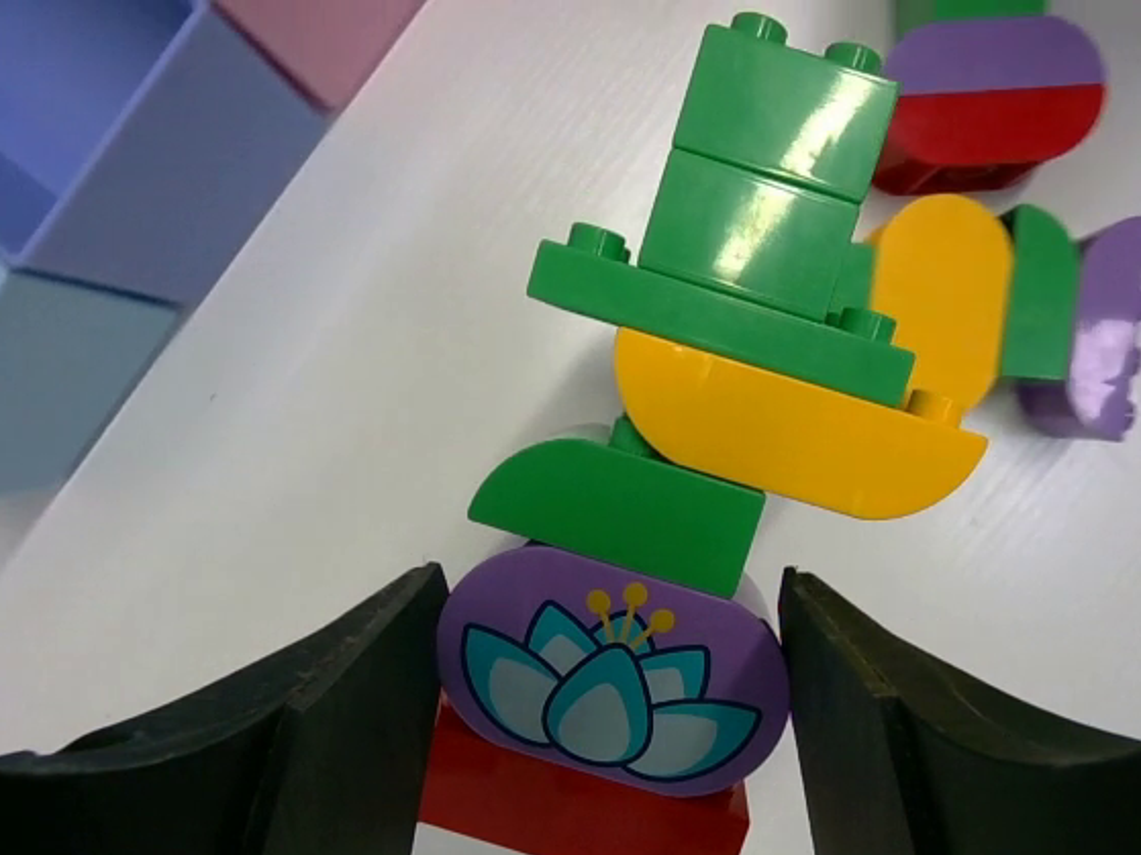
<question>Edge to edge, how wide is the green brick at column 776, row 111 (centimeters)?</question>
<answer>Probably around 2cm.</answer>
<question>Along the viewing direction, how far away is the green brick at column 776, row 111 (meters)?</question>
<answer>0.12m from the camera.</answer>
